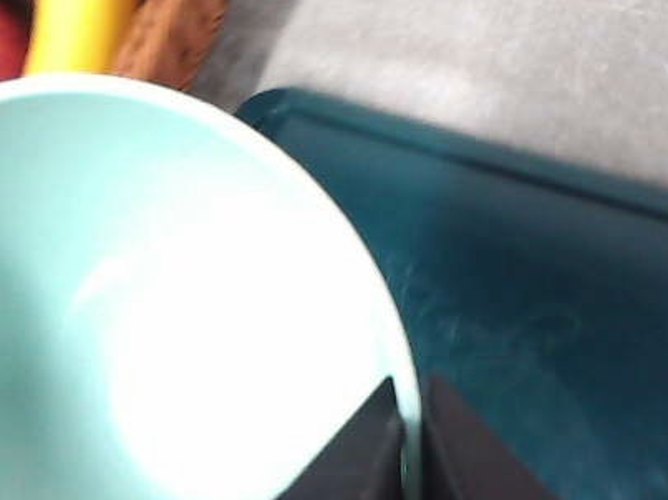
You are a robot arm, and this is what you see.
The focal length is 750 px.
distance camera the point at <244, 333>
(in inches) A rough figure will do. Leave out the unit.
7
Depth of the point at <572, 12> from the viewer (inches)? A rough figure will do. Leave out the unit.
12
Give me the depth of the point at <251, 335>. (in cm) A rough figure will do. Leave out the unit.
17
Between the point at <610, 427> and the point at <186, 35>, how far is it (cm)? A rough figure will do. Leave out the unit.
24
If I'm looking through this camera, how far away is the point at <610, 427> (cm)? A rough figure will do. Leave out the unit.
27
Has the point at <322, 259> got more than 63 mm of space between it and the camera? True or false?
True
